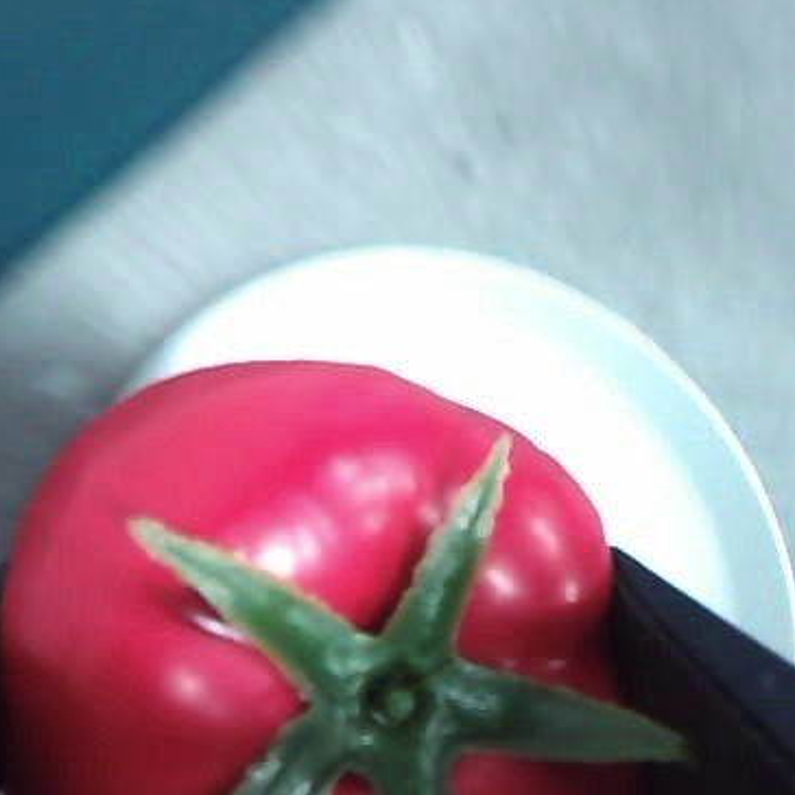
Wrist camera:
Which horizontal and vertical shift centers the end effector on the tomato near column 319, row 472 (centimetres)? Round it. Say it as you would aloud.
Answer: left: zero centimetres; up: three centimetres
